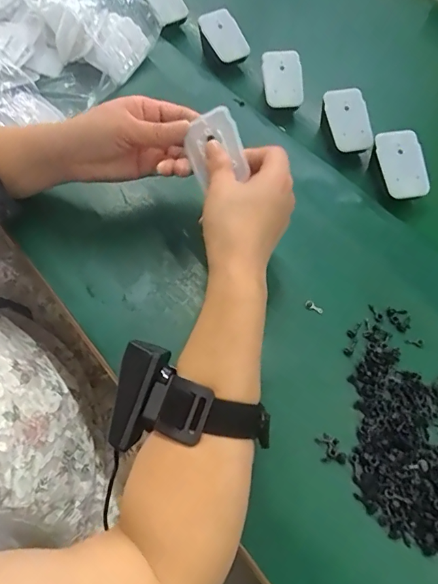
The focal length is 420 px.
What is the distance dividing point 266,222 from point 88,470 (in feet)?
0.918

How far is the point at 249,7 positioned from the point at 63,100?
1.857 feet

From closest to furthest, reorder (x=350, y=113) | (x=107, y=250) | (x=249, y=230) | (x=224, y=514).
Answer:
(x=224, y=514), (x=249, y=230), (x=107, y=250), (x=350, y=113)

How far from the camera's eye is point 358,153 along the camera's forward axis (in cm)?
44.2

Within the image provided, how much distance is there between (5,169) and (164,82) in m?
0.235

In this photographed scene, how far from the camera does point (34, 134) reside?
13.66 inches

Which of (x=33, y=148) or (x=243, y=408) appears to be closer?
(x=243, y=408)

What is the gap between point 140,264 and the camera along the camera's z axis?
0.381m

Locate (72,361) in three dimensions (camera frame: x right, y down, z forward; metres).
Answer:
(-0.160, 0.076, 0.465)

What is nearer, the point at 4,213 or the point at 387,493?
the point at 387,493

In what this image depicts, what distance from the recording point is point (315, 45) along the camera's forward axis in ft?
2.687

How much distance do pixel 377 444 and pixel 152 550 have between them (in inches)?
6.75

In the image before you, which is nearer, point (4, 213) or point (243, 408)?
point (243, 408)

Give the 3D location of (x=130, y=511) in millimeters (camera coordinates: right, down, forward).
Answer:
(-51, 125, 243)

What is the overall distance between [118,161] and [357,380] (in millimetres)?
261

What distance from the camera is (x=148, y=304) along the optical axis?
364 mm

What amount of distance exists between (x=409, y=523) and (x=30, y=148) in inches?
15.62

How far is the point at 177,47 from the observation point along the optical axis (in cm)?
51.9

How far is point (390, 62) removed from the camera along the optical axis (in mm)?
746

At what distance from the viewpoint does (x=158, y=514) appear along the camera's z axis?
237mm

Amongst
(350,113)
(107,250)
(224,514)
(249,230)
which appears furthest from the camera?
(350,113)

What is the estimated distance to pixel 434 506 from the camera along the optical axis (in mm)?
283

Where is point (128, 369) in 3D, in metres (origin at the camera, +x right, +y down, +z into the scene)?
(-0.061, 0.052, 0.289)
